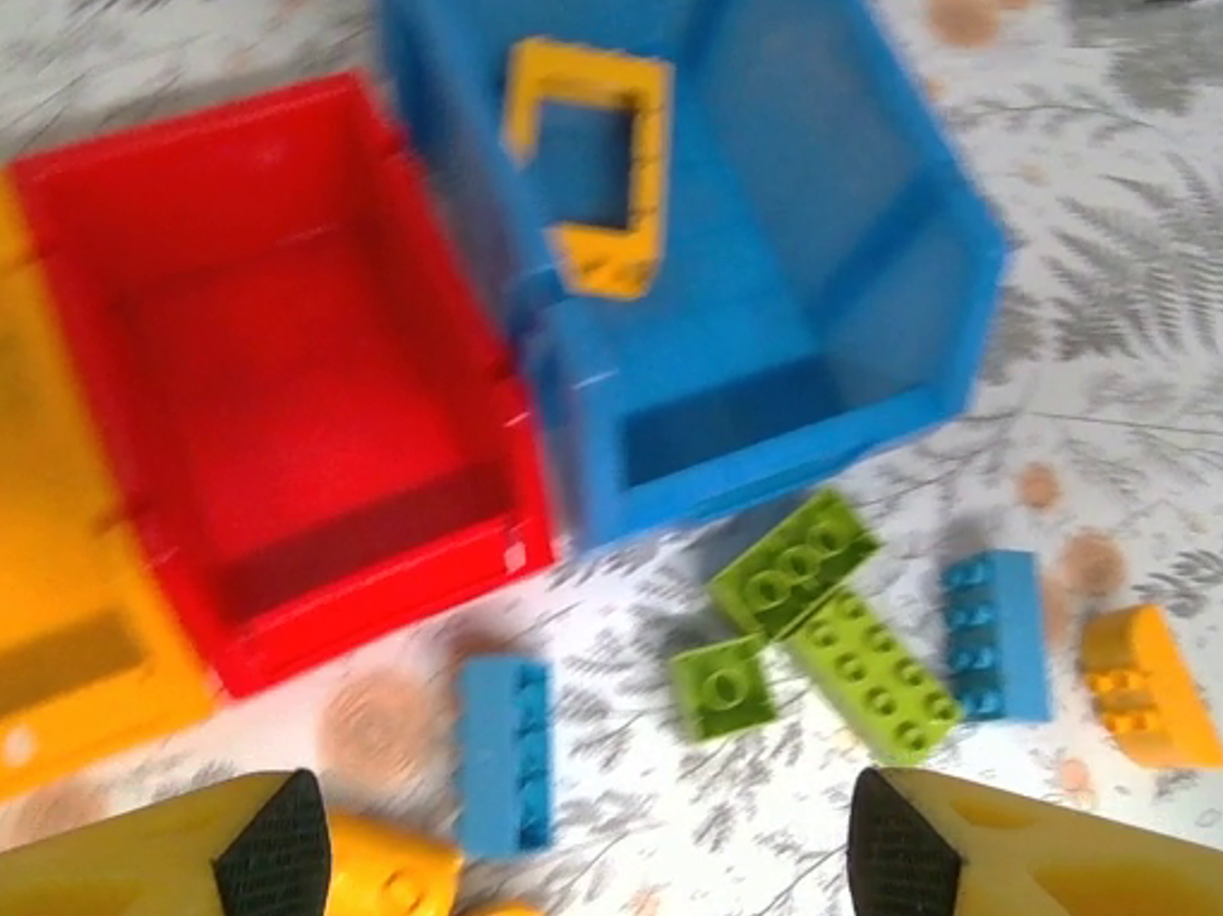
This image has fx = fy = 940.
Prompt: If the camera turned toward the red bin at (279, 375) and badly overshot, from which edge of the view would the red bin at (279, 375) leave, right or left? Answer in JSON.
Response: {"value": "right"}

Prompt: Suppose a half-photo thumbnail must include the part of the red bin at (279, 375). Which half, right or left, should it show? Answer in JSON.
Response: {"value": "left"}

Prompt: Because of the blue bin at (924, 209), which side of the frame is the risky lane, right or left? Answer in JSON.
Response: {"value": "right"}

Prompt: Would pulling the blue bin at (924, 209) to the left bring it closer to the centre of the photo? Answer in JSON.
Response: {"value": "yes"}

